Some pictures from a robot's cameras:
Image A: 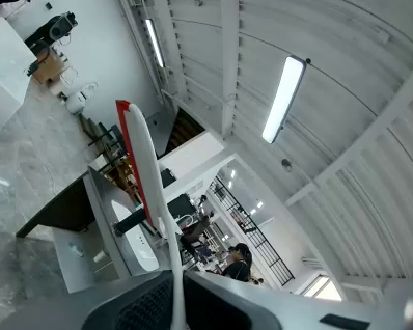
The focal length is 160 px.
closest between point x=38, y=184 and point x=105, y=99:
point x=38, y=184
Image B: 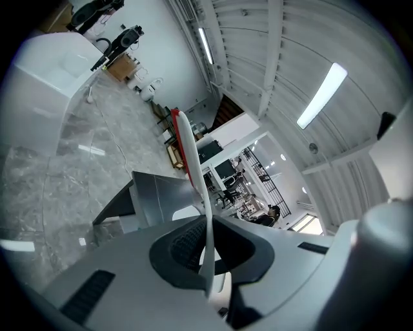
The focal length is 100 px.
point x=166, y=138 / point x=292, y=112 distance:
3.31 meters
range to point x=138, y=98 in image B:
2.41 meters
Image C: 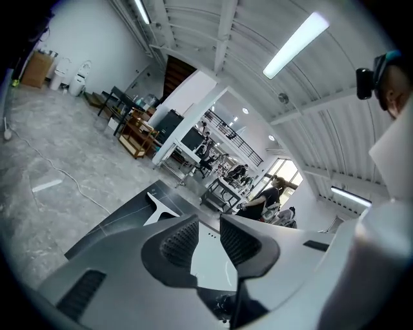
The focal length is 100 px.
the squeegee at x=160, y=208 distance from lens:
0.31 meters
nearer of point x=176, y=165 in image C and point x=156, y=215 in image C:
point x=156, y=215 in image C
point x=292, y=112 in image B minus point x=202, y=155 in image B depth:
-1.58 meters
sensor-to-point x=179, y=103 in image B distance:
4.06 meters
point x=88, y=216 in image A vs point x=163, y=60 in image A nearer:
point x=88, y=216 in image A
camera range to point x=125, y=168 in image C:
1.31 meters
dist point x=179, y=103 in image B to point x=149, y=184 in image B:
4.97 meters
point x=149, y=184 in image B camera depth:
0.36 meters
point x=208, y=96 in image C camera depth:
2.00 meters
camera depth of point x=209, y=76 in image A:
3.08 meters
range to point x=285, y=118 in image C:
1.64 meters
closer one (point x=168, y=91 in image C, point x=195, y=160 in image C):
point x=195, y=160 in image C
